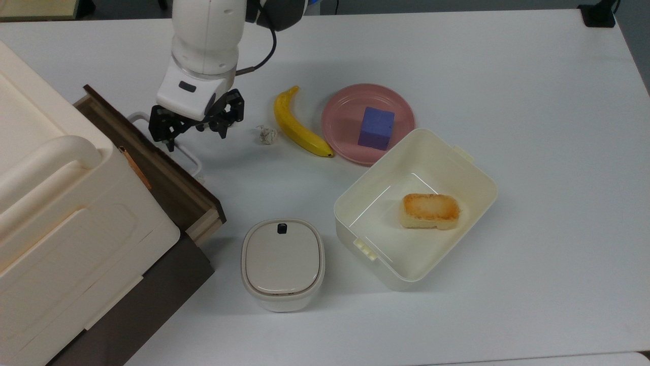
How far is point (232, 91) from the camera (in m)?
0.737
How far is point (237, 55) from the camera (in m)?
0.613
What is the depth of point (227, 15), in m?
0.517
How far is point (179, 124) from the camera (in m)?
0.725
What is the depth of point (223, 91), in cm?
63.8
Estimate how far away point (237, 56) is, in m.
0.613
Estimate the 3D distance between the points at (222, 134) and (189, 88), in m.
0.214
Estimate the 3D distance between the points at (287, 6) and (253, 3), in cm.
4.5
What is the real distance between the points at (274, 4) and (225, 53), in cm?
9.7
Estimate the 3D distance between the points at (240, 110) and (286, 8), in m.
0.210
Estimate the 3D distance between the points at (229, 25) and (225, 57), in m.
0.058
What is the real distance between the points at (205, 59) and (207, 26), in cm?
5.6
